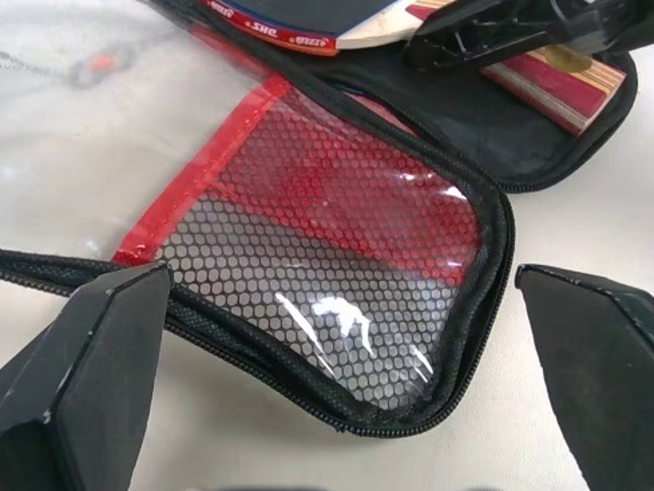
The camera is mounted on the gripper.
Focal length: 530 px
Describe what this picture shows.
An open zippered case with black edges, a clear cover and a red and grey mesh-patterned section lies on a white surface, with a table tennis paddle at the top and dark gripper fingers at the sides.

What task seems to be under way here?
A table tennis paddle seems to be being put into or taken out of a zippered case.

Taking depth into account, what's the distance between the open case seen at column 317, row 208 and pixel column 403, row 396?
6.8 centimetres

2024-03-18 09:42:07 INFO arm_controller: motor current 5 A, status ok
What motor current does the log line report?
The log line reports a motor current of 5 A.

